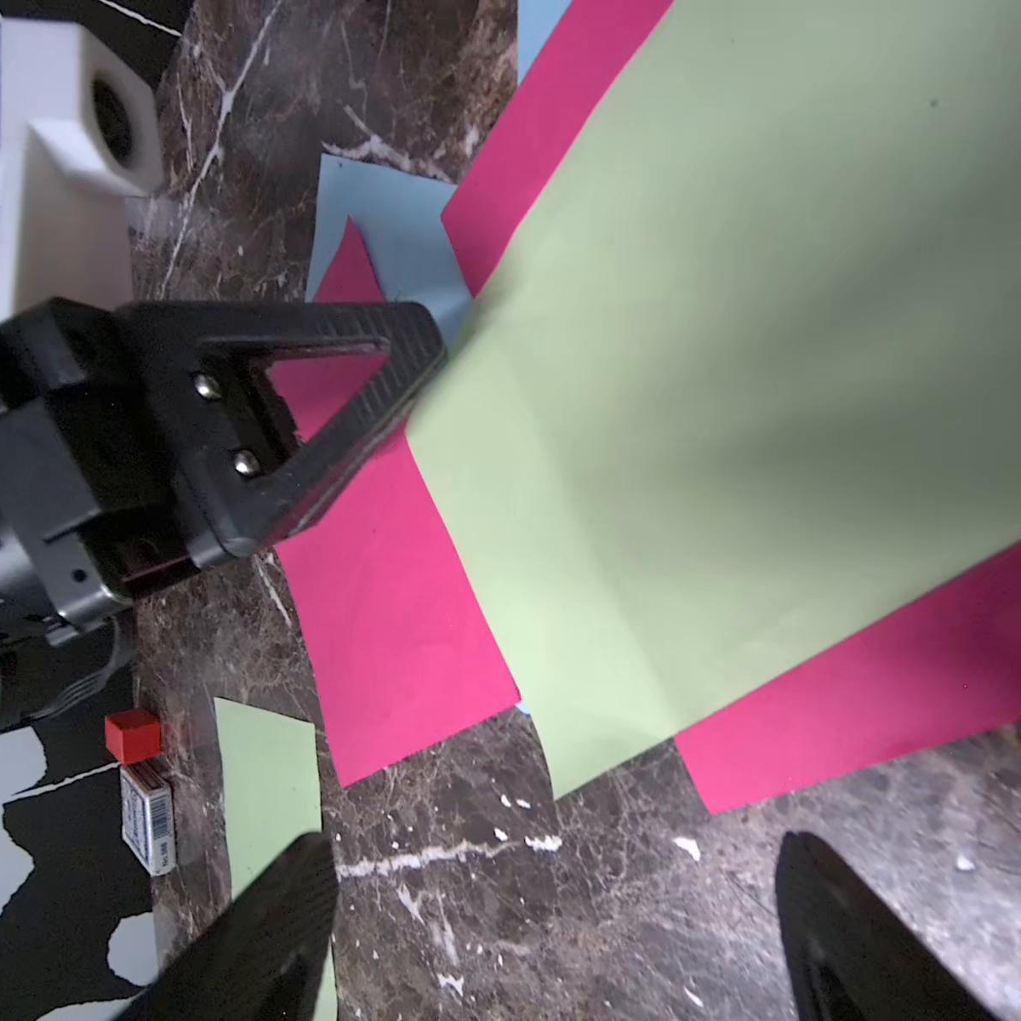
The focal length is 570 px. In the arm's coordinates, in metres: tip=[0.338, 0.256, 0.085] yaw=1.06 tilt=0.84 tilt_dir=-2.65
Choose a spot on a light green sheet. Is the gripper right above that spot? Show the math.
Light green sheet: pixel (268, 746)
Spot straight below the gripper: (745, 728)
Offset right in the image ≈ -0.294 m
Offset up in the image ≈ -0.088 m
Image right, in the arm's axes = (cos(yaw), sin(yaw)) = (cos(1.06), sin(1.06)) = (0.489, 0.872)
Image up, in the arm's axes = (-sin(yaw), cos(yaw)) = (-0.872, 0.489)
Move = offset right · image right + offset up · image up = -0.294 · (0.489, 0.872) + (-0.088) · (-0.872, 0.489) = (-0.067, -0.299) m
Target = tip + move = (0.338, 0.256) + (-0.067, -0.299) = (0.271, -0.043) m
Length of the move = √((-0.067)² + (-0.299)²) = 0.306 m
Lined up (within 0.02 m)? 0.306 ≥ 0.02, so no
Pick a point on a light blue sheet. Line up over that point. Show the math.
Light blue sheet: pixel (393, 203)
Spot straight below the gripper: (745, 728)
Offset right in the image ≈ -0.153 m
Offset up in the image ≈ 0.168 m
Image right, in the arm's axes = (cos(yaw), sin(yaw)) = (cos(1.06), sin(1.06)) = (0.489, 0.872)
Image up, in the arm's axes = (-sin(yaw), cos(yaw)) = (-0.872, 0.489)
Move = offset right · image right + offset up · image up = -0.153 · (0.489, 0.872) + 0.168 · (-0.872, 0.489) = (-0.221, -0.051) m
Target = tip + move = (0.338, 0.256) + (-0.221, -0.051) = (0.117, 0.205) m
Length of the move = √((-0.221)² + (-0.051)²) = 0.227 m
Already lined up (within 0.02 m)? 0.227 ≥ 0.02, so no
